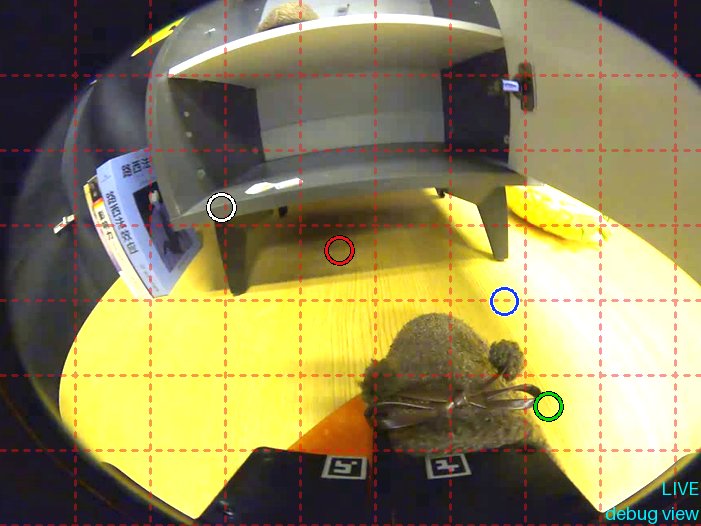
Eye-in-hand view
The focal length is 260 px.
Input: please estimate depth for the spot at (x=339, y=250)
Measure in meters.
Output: 0.375 metres.
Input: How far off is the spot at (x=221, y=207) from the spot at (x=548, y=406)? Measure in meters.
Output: 0.341 metres.
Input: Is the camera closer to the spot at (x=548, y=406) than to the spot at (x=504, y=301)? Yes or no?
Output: Yes.
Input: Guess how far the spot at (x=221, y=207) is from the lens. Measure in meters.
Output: 0.228 metres.
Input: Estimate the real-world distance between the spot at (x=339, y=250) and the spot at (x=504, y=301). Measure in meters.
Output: 0.231 metres.
